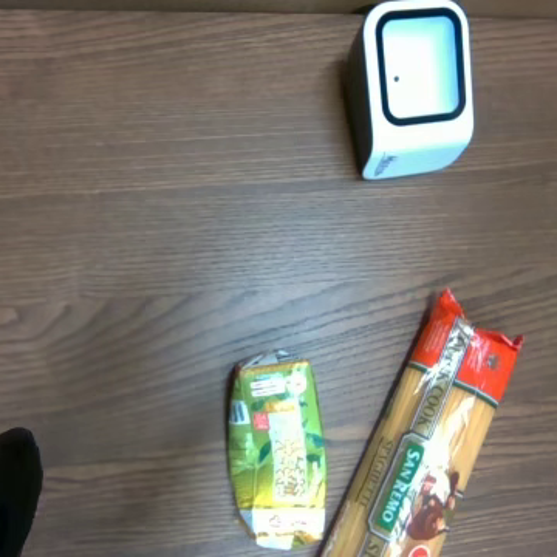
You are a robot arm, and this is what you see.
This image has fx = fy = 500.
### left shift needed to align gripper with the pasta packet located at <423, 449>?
no

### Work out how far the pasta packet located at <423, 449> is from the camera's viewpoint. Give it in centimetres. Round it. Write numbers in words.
thirty-nine centimetres

